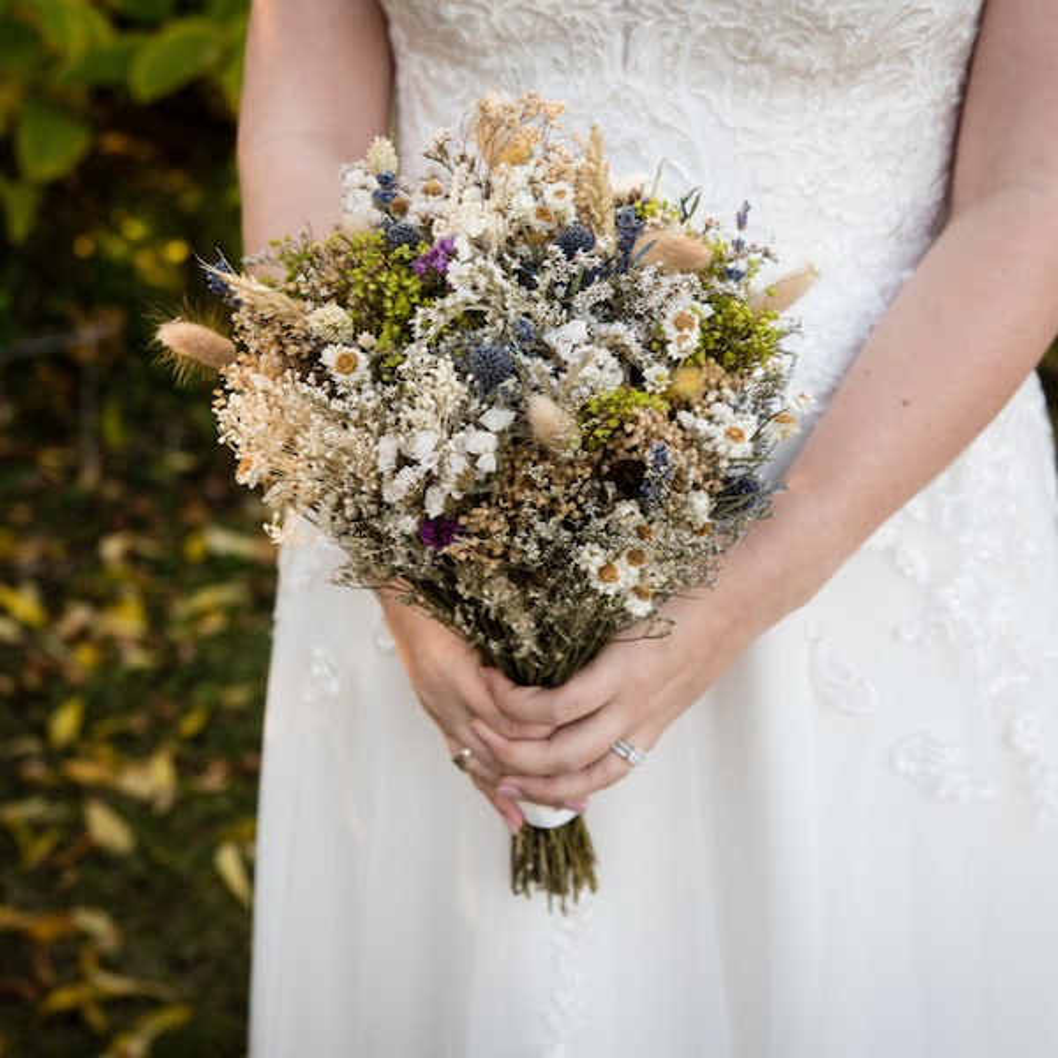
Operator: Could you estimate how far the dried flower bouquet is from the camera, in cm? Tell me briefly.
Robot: The dried flower bouquet lies at roughly 86.9 centimeters from the camera.
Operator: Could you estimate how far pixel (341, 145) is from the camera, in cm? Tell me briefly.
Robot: Pixel (341, 145) lies at roughly 118.7 centimeters from the camera.
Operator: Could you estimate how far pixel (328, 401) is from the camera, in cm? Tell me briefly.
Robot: Pixel (328, 401) lies at roughly 87.9 centimeters from the camera.
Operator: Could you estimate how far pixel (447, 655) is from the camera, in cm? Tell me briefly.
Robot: Pixel (447, 655) lies at roughly 102.4 centimeters from the camera.
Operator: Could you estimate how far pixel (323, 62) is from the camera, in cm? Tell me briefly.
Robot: Pixel (323, 62) lies at roughly 117.6 centimeters from the camera.
